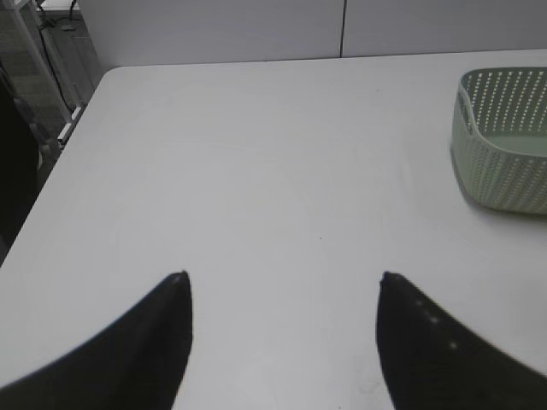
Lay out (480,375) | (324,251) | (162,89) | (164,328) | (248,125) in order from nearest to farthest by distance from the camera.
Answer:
(480,375) → (164,328) → (324,251) → (248,125) → (162,89)

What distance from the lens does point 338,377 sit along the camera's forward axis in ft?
1.099

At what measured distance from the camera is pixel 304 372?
33.8cm

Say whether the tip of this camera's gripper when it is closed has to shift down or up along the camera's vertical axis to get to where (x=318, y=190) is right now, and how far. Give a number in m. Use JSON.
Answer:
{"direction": "up", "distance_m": 0.033}

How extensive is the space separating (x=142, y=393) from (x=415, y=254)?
0.367 m

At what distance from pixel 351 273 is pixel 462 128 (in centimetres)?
19.0

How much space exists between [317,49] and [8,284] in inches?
21.26

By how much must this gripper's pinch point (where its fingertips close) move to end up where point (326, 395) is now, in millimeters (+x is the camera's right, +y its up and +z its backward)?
(38, -126, -205)

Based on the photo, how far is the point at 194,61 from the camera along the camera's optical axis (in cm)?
71.0

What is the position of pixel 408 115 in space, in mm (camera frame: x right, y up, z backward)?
(181, 101, -567)

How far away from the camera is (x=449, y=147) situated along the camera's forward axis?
51.9cm

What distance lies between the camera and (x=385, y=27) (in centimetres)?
66.5

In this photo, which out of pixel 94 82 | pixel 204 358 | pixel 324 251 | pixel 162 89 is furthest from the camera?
pixel 94 82

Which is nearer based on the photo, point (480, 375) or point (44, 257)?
point (480, 375)

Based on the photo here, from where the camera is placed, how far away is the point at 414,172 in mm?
490

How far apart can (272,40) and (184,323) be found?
2.089 feet

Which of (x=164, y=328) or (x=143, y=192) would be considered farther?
(x=143, y=192)

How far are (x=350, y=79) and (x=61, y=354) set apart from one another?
0.509 metres

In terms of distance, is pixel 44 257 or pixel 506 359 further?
pixel 44 257

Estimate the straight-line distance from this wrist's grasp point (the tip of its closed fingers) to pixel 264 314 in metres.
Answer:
0.266

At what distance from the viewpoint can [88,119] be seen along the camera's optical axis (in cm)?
59.9

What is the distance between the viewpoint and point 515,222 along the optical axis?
432 mm

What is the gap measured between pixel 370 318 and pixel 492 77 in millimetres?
314

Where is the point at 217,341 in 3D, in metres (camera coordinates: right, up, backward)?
(-0.048, -0.128, -0.360)

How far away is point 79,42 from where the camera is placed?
2.518 ft

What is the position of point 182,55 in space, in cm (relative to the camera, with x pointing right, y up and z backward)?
(-15.2, 22.7, -70.3)

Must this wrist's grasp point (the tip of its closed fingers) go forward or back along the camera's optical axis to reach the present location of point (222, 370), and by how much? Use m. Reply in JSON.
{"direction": "forward", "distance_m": 0.222}
